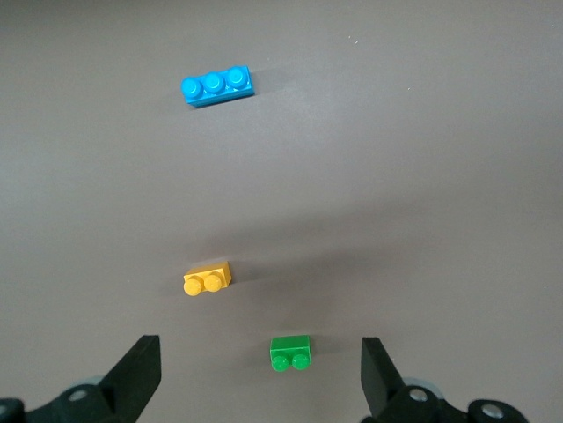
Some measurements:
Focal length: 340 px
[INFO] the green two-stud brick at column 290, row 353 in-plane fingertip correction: Right: 0.02 meters, down: 0.19 meters.
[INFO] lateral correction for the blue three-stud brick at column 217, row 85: Left.
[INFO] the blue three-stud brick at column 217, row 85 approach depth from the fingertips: 0.31 meters.
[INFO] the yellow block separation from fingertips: 0.35 meters.
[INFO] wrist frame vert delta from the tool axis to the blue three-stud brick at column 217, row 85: Up: 0.21 meters.
